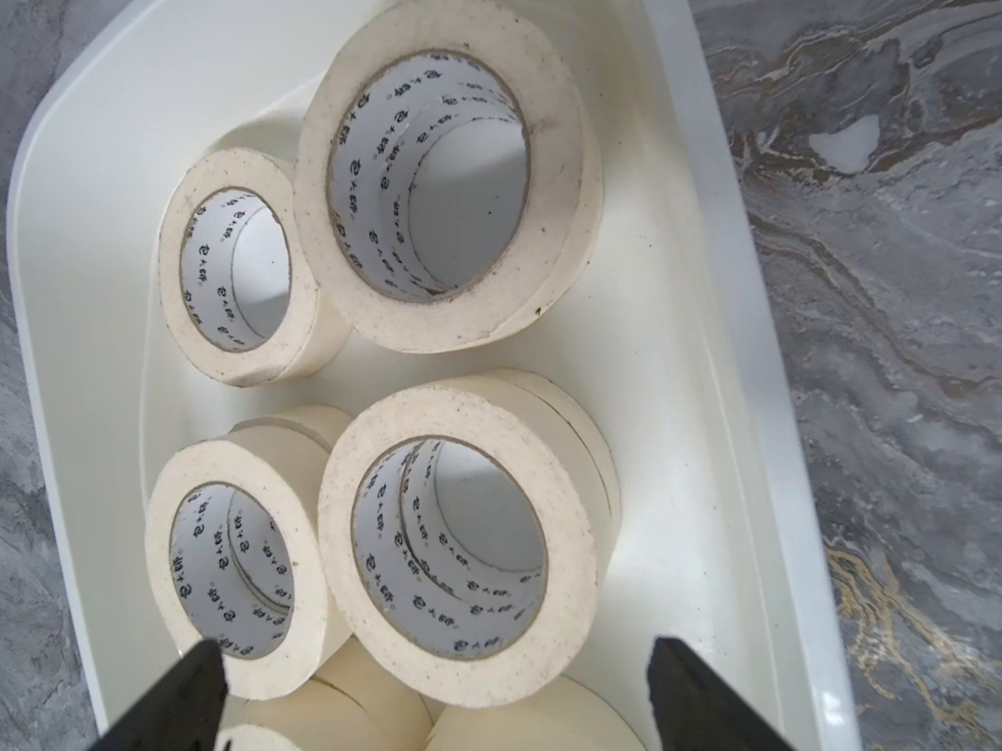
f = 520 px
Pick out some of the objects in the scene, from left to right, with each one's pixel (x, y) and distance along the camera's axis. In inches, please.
masking tape roll: [232, 558], 11.8 in
masking tape roll: [241, 299], 12.7 in
masking tape roll: [468, 525], 10.7 in

